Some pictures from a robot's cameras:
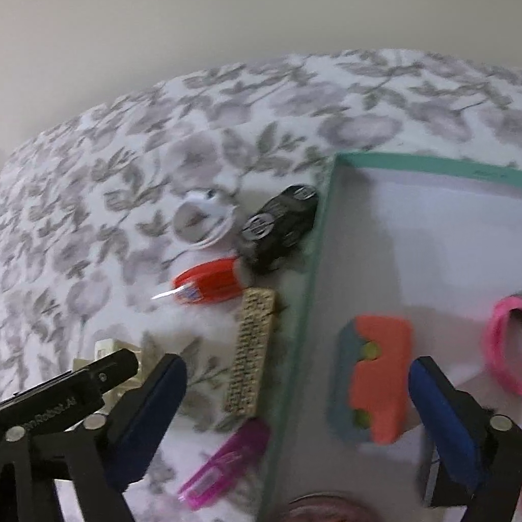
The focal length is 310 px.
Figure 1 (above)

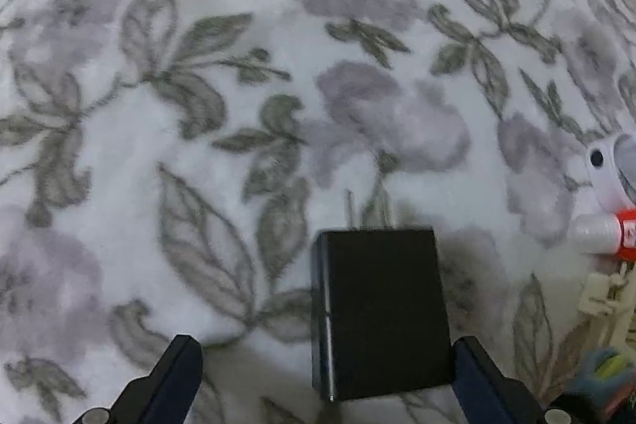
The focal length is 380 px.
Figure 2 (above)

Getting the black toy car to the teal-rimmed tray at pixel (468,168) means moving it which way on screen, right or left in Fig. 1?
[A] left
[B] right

[B] right

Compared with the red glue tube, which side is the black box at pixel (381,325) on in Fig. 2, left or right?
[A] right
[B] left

[B] left

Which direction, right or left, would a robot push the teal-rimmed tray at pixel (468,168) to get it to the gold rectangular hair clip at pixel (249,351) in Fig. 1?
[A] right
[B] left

[B] left

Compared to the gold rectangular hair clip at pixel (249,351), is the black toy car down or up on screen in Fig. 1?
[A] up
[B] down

[A] up

